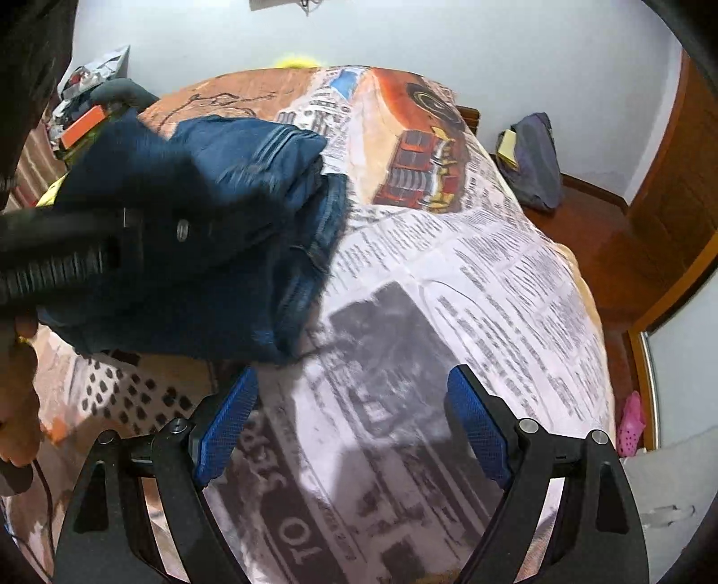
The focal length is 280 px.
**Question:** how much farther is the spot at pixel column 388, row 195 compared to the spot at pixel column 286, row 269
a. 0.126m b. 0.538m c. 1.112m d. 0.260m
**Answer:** a

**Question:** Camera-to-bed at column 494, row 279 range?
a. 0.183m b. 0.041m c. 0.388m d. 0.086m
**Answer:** a

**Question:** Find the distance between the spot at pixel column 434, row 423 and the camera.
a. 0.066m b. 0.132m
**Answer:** b

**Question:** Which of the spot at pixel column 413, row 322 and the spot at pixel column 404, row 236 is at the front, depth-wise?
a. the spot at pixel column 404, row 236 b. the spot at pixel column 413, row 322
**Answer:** b

